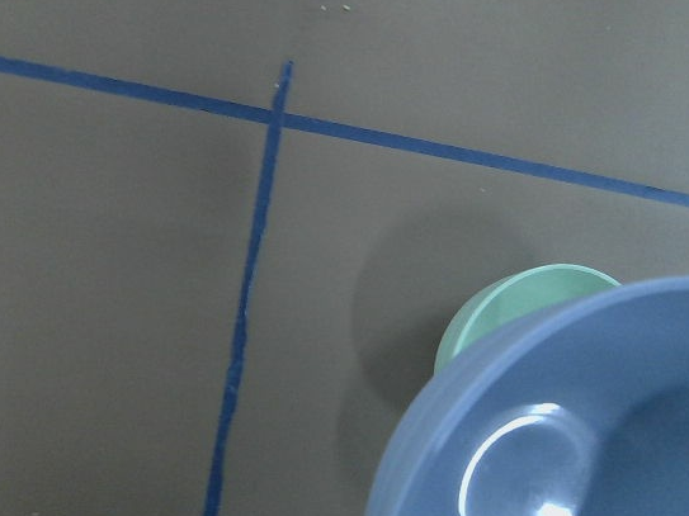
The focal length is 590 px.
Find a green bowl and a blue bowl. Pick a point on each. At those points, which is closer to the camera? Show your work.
Green bowl: at (538, 288), depth: about 38.9 cm
Blue bowl: at (569, 434), depth: about 21.3 cm
Comparison: 21.3 < 38.9
Answer: blue bowl
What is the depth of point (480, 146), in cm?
41.8
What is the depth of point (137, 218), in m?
0.367
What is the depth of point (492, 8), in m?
0.422
